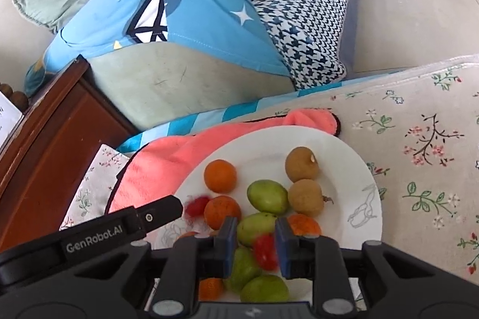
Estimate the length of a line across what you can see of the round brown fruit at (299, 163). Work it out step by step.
Physical size ≈ 2.6 cm
Opposite edges: (285, 166), (316, 161)
Size in pixels = √((316 − 285)² + (166 − 161)²) = 31 px
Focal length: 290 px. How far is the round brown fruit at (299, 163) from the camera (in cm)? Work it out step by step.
Depth = focal length × physical size ÷ size in pixels = 290 × 2.6 ÷ 31 = 24.3 cm
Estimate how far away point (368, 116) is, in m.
0.265
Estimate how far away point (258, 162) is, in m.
0.277
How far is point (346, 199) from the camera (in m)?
0.209
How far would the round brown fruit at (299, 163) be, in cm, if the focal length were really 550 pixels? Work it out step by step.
Depth = focal length × physical size ÷ size in pixels = 550 × 2.6 ÷ 31 = 46.1 cm
